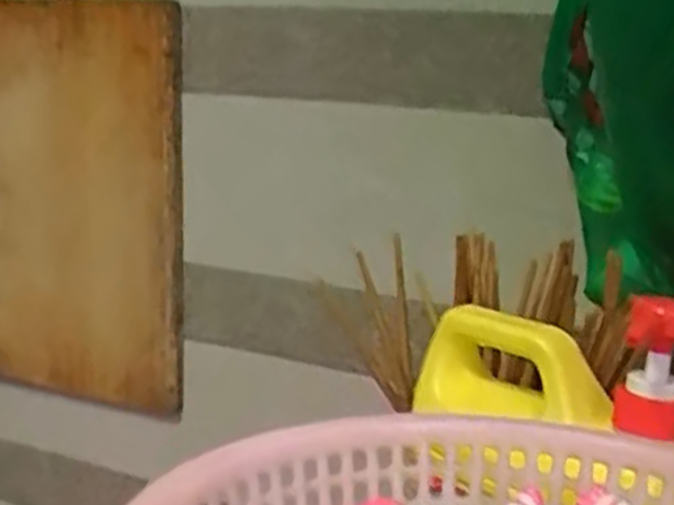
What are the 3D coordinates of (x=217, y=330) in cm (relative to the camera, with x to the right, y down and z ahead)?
(-13.7, 9.0, 105.7)

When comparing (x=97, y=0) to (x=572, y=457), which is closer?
(x=572, y=457)

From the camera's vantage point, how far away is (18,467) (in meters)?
1.33

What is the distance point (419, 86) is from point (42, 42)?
50.3 cm

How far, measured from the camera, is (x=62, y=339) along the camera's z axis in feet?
3.90

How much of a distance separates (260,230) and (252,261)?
3.7cm

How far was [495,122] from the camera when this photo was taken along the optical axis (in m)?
0.82

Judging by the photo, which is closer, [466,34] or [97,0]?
[466,34]

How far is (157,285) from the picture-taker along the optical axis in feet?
3.64

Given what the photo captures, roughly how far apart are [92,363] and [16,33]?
427 millimetres

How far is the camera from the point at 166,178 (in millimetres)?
1077

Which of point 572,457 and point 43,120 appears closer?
point 572,457

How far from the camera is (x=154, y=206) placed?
1.09m

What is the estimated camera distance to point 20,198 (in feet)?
3.92

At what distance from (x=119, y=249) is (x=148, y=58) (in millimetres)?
237

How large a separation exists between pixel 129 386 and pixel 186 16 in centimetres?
45.9

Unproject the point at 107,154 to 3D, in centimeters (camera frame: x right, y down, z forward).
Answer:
(-27.6, -11.8, 111.0)

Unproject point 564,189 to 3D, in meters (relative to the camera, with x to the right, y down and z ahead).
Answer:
(0.187, -0.052, 0.739)

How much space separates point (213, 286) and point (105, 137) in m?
0.23

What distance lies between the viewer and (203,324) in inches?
42.41

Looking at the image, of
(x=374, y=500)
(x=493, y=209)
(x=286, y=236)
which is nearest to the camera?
(x=374, y=500)

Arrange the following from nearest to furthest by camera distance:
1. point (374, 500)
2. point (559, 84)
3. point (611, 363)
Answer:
point (374, 500)
point (611, 363)
point (559, 84)

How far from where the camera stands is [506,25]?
0.86 m
